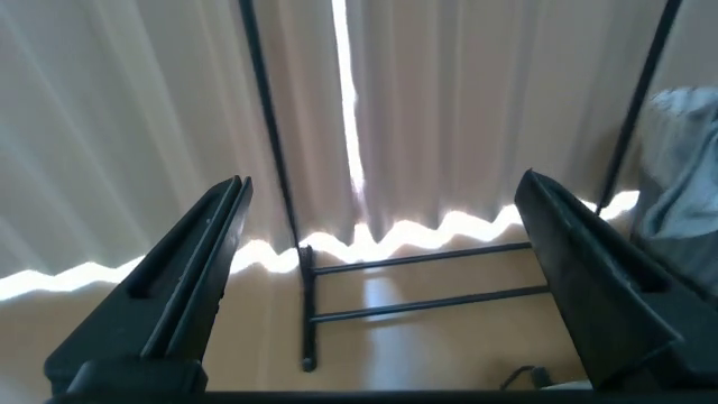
So is the surface at (389, 128) further from the camera than 490 millimeters, would you say?
[A] No
[B] Yes

B

Quick one: depth of the surface at (475, 218)?
[A] 3894 millimeters
[B] 2121 millimeters
[C] 1156 millimeters

C

Can you tell how far the surface at (604, 116) is from the camera?
[A] 94 millimeters
[B] 450 millimeters
[C] 205 millimeters
[D] 986 millimeters

D

depth from camera for the surface at (77, 221)
[A] 1049 millimeters
[B] 349 millimeters
[C] 605 millimeters
[D] 201 millimeters

A

Estimate the distance between the camera and the surface at (65, 285).
[A] 1156 millimeters
[B] 531 millimeters
[C] 244 millimeters

A

How distant is the surface at (604, 116) from the surface at (389, 128)?
[A] 128 millimeters
[B] 1263 millimeters
[C] 275 millimeters
[D] 589 millimeters

D

What's the range from the camera to the surface at (357, 66)?
[A] 2137 millimeters
[B] 838 millimeters
[C] 1338 millimeters

B

Using depth, how far is the surface at (77, 221) from the surface at (337, 167)?
[A] 5545 millimeters
[B] 766 millimeters
[C] 1482 millimeters
[D] 2867 millimeters

B

